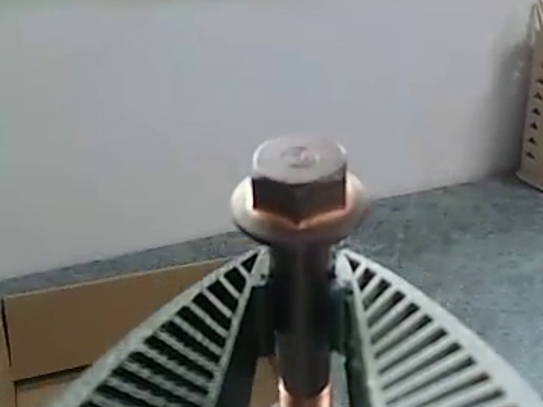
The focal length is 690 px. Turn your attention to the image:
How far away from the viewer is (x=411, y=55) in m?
0.620

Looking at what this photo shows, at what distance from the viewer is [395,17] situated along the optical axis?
1.953 ft

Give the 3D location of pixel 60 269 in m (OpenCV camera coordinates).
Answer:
(-0.161, 0.050, 0.549)

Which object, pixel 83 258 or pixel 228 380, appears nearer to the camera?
pixel 228 380

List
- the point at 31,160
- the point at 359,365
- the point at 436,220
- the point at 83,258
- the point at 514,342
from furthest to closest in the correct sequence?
the point at 436,220 > the point at 83,258 > the point at 31,160 > the point at 514,342 > the point at 359,365

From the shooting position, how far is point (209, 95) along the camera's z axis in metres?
0.547

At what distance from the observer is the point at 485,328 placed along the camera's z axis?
0.480 meters

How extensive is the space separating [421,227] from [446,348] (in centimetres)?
53.3

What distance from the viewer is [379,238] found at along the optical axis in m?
0.597

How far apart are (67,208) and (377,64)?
0.946 ft

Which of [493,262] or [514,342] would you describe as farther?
[493,262]

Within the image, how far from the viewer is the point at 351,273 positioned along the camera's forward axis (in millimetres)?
114

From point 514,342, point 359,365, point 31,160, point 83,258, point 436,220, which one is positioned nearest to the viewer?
point 359,365

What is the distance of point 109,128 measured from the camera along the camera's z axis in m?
0.523

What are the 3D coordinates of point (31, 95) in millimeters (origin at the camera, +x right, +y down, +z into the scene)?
(-166, -76, 489)

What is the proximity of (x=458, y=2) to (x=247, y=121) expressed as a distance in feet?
0.761

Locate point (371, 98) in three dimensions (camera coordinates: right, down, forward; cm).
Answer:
(9.1, -9.6, 61.9)

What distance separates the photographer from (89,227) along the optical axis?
0.548m

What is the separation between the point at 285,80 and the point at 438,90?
0.557ft

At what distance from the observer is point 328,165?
4.05 inches

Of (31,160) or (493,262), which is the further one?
(493,262)

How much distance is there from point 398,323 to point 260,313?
2.7 centimetres

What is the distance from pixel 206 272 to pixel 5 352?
0.122 meters
